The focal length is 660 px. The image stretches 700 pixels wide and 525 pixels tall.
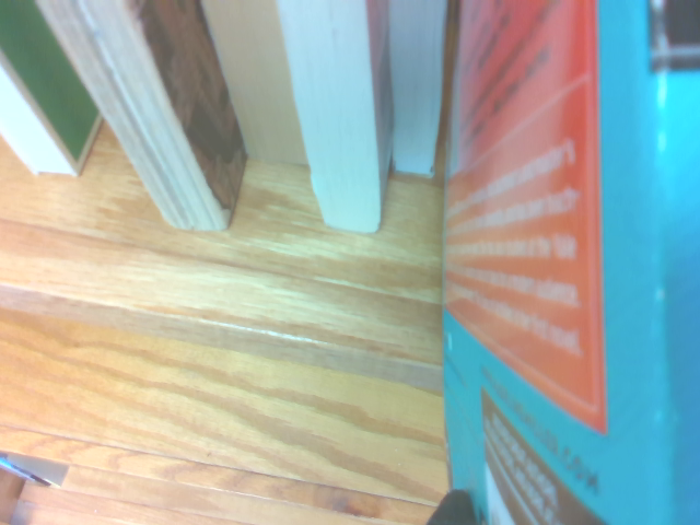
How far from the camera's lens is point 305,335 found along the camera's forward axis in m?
0.181

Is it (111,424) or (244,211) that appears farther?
(111,424)

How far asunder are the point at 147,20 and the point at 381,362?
0.345 feet

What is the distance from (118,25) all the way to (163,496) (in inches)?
30.96

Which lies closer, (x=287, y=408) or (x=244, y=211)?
(x=244, y=211)

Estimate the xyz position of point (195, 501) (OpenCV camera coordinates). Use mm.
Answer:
(-190, 299, 813)

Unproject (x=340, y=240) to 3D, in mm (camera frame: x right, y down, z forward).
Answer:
(-3, -5, 194)

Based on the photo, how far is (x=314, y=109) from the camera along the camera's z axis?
15.0 cm

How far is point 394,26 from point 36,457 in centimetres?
44.2

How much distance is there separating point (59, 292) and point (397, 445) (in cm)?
36.7

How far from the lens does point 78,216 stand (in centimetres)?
19.0

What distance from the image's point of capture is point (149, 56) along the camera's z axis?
13.3cm

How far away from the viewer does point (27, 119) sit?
17.3 centimetres

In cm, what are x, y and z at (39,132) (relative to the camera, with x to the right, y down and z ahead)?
(-8.3, -3.3, 17.8)

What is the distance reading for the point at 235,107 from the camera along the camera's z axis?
18.2cm

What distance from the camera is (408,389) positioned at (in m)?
0.522

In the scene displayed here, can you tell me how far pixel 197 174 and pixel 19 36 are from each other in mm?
53

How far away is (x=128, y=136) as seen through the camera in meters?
0.154

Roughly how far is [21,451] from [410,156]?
409 mm

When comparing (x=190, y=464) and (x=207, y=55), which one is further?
(x=190, y=464)

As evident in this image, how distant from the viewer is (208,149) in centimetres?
16.9
